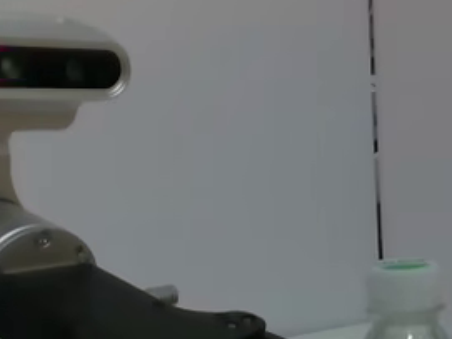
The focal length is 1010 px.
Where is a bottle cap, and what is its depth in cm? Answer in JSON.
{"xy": [402, 284], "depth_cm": 41.3}
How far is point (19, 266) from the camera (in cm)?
39.8
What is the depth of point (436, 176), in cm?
90.0
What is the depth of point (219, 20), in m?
0.897
